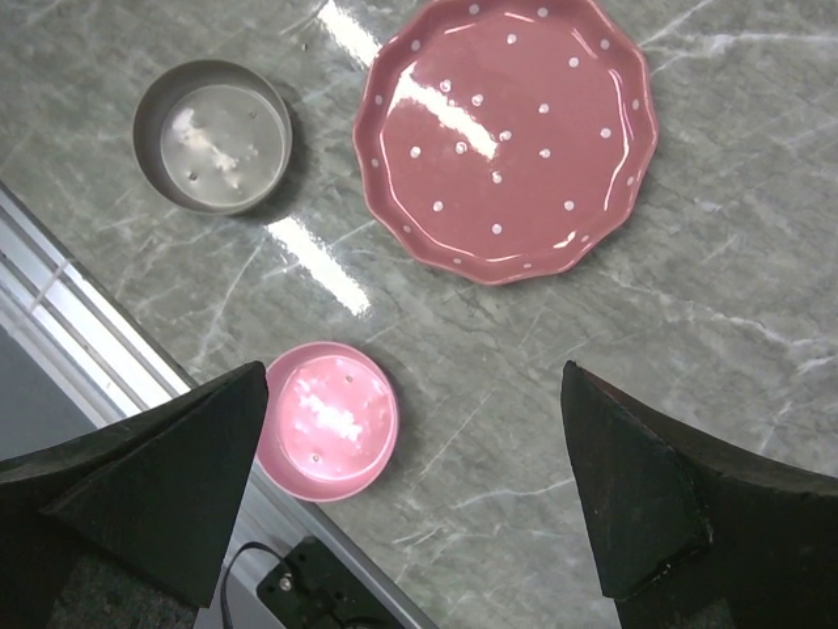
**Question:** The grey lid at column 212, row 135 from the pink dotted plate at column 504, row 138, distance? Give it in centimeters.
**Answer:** 21.9 cm.

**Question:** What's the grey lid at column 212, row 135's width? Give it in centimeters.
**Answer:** 10.9 cm.

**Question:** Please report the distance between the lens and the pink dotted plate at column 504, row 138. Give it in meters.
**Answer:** 0.348 m.

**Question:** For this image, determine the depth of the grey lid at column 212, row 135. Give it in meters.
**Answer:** 0.387 m.

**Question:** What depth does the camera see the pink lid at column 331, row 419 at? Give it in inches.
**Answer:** 15.2 in.

